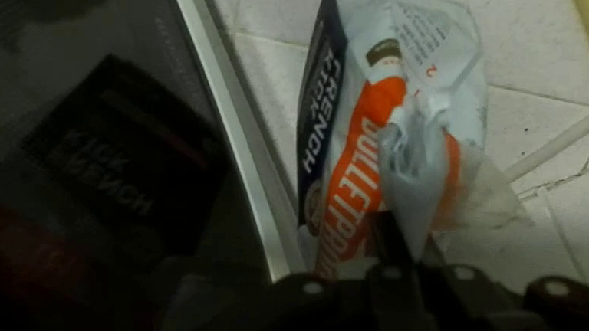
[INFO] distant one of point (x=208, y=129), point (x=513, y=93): Point (x=513, y=93).
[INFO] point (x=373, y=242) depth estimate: 6.0 inches.
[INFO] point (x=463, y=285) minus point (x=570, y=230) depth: -7.6 inches.
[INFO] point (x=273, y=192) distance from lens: 11.8 inches.
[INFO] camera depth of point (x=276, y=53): 12.3 inches.
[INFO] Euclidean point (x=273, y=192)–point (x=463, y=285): 7.2 inches.
